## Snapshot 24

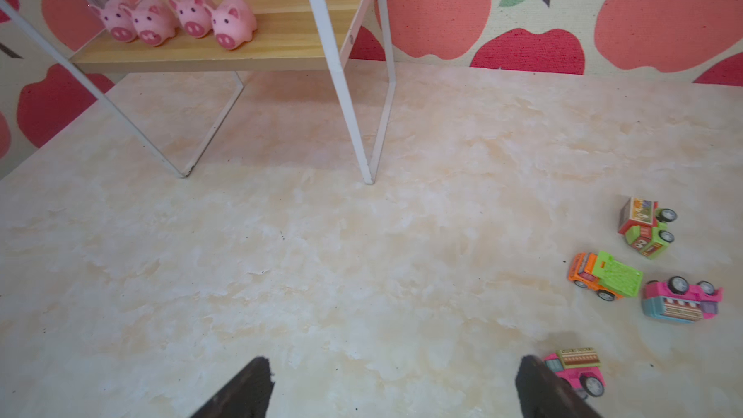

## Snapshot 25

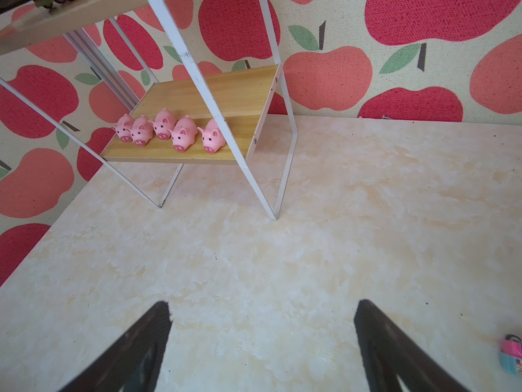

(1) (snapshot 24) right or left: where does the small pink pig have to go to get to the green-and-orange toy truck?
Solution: right
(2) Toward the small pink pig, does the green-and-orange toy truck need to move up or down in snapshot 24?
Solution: up
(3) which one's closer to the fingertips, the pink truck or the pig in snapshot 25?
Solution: the pig
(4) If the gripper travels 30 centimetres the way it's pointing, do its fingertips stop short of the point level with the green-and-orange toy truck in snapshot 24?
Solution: no
